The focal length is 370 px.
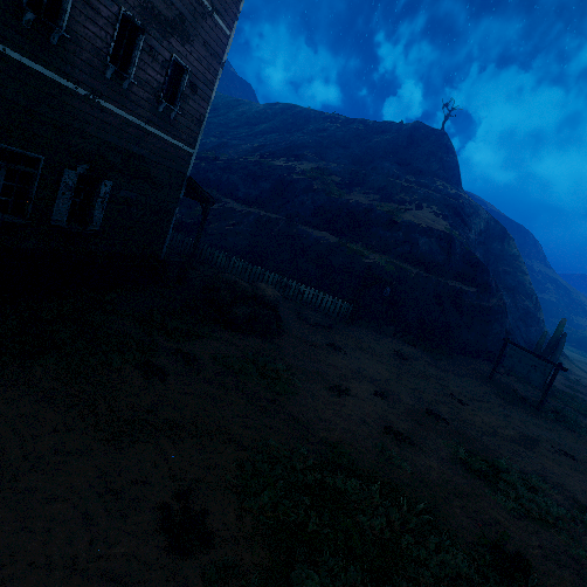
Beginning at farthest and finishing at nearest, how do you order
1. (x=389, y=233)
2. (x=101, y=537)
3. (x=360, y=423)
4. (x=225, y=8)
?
(x=389, y=233)
(x=225, y=8)
(x=360, y=423)
(x=101, y=537)

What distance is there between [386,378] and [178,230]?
16536 millimetres

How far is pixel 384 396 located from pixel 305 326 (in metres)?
5.35

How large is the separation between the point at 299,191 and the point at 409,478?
25.6m

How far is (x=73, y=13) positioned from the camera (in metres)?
7.55

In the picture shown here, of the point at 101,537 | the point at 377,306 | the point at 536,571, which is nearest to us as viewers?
the point at 101,537

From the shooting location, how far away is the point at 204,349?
32.1 ft

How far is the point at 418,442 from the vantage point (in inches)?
357

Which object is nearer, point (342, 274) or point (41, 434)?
point (41, 434)

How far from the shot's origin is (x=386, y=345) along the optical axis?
664 inches

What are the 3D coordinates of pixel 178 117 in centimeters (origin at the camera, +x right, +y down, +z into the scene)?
(-358, -552, 1154)

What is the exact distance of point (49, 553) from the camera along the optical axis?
155 inches

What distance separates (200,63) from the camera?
1148 cm

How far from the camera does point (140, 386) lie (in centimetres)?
711

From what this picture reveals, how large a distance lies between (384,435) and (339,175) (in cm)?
3041

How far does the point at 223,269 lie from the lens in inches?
782

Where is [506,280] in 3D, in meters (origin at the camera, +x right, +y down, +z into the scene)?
(23.04, -1.51, 39.86)

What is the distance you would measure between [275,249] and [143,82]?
13721 millimetres

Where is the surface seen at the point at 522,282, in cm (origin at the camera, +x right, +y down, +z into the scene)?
(2525, -129, 4077)

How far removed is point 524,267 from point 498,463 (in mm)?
39496

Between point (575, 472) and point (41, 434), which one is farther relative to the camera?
point (575, 472)

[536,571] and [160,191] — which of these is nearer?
[536,571]

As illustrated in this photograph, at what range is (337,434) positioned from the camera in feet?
26.6
